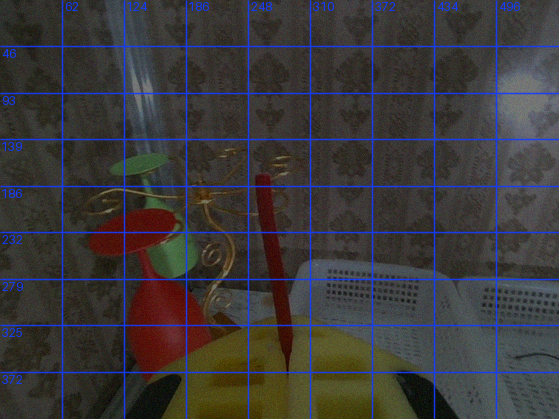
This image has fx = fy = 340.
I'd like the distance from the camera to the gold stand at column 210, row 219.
I'd say 431 mm.
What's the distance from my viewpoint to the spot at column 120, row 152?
About 554 mm.
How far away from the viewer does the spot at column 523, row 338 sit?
Estimated at 577 mm.
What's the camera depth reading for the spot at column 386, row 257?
Looks like 660 mm.
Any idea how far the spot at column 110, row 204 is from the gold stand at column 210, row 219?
Around 205 mm, point to point.
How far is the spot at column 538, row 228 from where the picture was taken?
I'd estimate 583 mm.
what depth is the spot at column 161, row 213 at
I'd estimate 320 mm.
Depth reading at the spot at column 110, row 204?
Close to 530 mm.
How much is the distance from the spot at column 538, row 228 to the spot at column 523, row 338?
My estimate is 191 mm.
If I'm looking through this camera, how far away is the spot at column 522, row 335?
Its depth is about 580 mm.
